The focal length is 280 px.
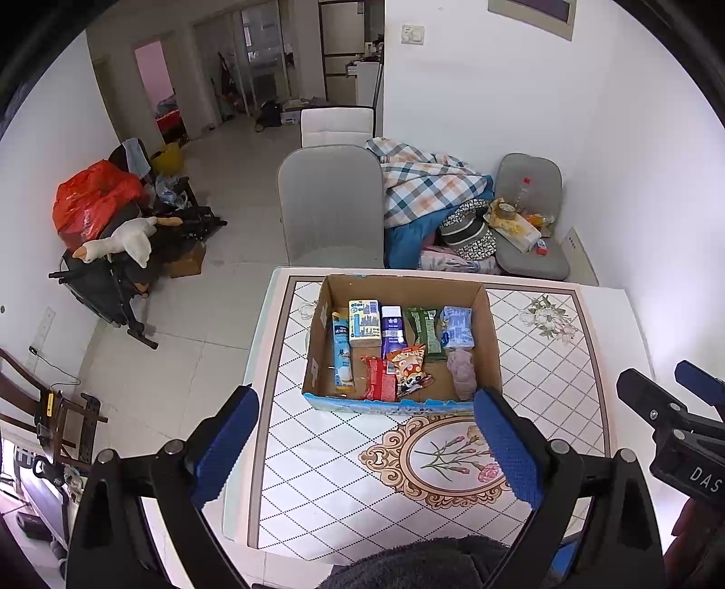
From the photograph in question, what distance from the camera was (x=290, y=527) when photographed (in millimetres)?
376

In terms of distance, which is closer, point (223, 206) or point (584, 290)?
point (584, 290)

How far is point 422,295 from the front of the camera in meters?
0.563

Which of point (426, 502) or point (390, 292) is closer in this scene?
point (426, 502)

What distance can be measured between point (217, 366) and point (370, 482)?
114.2cm

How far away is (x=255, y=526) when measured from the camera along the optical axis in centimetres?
36.7

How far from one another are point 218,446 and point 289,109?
3809 millimetres

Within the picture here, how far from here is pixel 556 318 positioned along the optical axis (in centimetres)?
59.4

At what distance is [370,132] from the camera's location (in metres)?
1.163

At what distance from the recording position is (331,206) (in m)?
0.937

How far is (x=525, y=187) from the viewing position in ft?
3.474

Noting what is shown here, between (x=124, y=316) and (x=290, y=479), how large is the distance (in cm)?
155.2

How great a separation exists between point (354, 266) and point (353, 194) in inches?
10.78

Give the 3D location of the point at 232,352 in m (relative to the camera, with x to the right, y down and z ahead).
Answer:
(-0.683, 0.230, 1.311)

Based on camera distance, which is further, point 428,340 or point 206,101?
point 206,101

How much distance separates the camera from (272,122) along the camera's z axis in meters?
2.859

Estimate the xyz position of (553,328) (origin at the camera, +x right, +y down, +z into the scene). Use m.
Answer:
(0.474, 0.050, 0.579)

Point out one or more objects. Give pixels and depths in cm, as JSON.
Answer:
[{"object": "cardboard box", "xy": [492, 335], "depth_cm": 46.4}]
